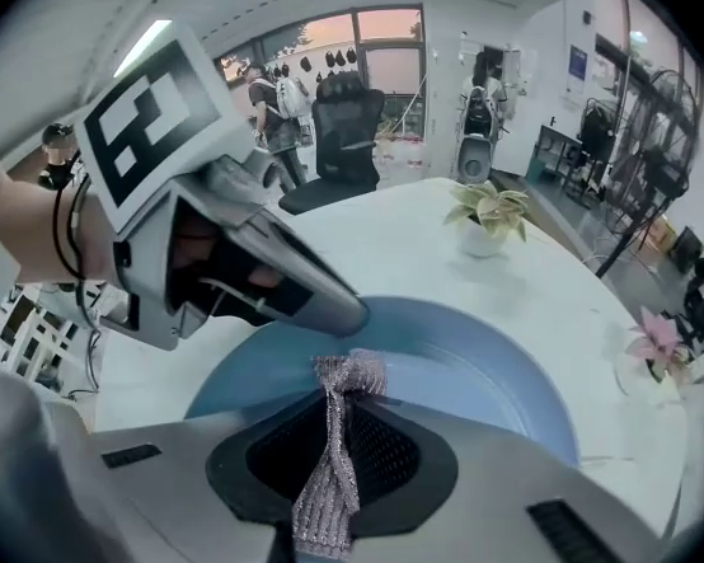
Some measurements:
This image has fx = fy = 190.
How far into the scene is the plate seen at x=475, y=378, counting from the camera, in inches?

Approx. 4.4 in.

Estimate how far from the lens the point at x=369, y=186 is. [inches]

Approx. 45.3 in.

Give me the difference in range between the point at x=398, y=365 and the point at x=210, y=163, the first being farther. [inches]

Approx. 2.7 in.

